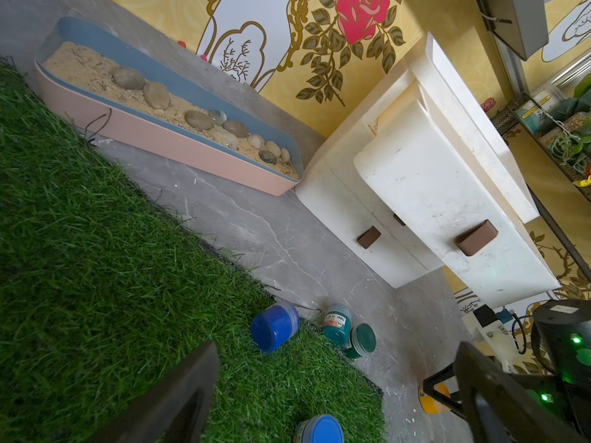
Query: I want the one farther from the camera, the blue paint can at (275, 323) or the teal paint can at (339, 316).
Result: teal paint can
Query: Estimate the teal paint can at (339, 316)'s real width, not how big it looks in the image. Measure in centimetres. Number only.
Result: 3.4
